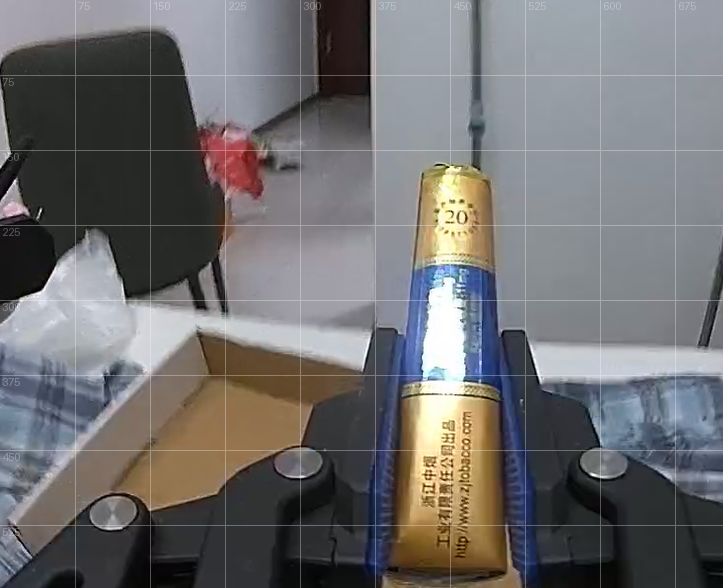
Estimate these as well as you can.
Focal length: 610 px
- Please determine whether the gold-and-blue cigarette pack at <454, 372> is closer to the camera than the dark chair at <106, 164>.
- yes
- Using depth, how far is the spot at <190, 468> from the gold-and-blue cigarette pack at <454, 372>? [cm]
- 27.3 centimetres
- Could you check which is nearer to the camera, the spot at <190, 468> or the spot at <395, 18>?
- the spot at <190, 468>
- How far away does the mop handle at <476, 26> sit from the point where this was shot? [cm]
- 116.5 centimetres
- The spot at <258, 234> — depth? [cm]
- 238.0 centimetres
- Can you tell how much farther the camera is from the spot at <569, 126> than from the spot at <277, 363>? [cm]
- 85.0 centimetres
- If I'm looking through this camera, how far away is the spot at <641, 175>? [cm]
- 122.0 centimetres
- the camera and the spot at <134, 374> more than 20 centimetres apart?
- yes
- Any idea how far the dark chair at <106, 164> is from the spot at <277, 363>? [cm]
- 79.6 centimetres
